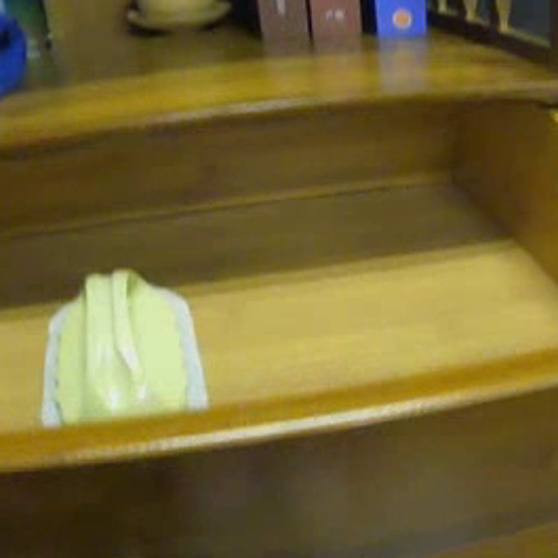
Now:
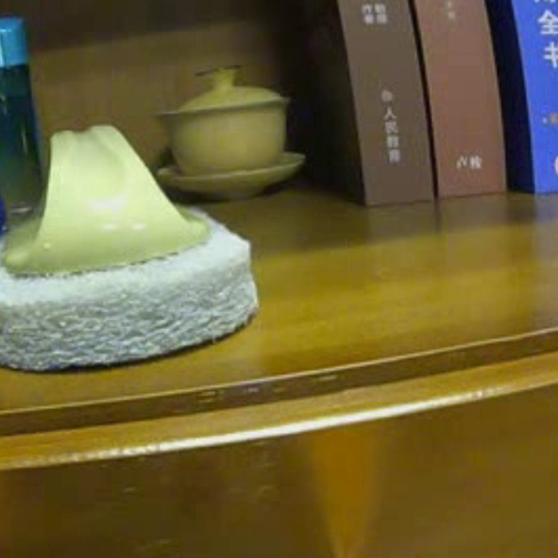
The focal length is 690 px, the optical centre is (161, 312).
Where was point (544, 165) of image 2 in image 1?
[385, 18]
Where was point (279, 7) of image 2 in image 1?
out of view
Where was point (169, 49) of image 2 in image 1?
out of view
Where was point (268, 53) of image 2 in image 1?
out of view
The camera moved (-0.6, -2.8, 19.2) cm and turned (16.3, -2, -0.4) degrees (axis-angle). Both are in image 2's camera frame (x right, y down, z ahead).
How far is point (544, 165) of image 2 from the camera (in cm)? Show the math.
Same point in image 1: (385, 18)
Lens distortion: too large to triangulate
Estimated depth ≈ 28.5 cm
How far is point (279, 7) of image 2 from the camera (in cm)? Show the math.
Same point in image 1: out of view, so can't triangulate
Estimated depth ≈ 42.2 cm
